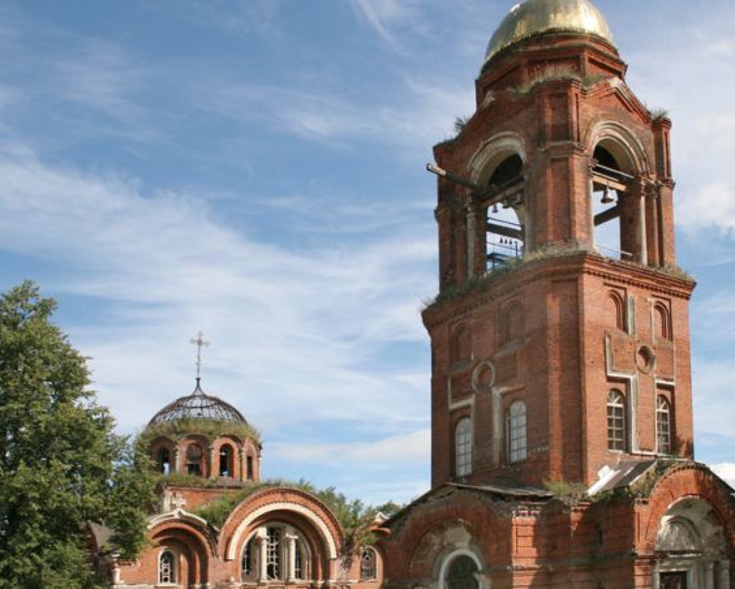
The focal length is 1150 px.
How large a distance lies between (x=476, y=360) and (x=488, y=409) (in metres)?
1.59

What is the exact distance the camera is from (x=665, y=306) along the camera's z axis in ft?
114

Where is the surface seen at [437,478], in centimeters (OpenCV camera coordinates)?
(218, 577, 3588)

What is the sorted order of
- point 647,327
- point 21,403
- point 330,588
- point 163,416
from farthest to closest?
point 163,416
point 330,588
point 647,327
point 21,403

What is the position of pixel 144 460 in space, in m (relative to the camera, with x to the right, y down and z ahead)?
(-5.77, 4.29, 29.56)

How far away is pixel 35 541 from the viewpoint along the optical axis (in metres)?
27.1

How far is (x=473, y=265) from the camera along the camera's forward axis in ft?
120

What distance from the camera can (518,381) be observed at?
3338cm

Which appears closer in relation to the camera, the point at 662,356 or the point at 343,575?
the point at 662,356

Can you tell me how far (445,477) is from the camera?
35.6 meters

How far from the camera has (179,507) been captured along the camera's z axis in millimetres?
38891

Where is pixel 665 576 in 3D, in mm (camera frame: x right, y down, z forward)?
(7675, 7272, 29579)

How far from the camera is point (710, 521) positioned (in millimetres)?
30528

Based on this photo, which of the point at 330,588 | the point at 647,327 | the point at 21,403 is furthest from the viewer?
the point at 330,588

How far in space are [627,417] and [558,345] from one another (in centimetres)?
288

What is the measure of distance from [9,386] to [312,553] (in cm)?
1675

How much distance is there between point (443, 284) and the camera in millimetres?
37466

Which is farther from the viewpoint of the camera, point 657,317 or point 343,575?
point 343,575

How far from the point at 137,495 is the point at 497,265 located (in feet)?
45.6

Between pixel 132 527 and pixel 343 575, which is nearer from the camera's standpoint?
pixel 132 527

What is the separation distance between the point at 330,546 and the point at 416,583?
9.48 m

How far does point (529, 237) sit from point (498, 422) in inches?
220

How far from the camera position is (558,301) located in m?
32.8
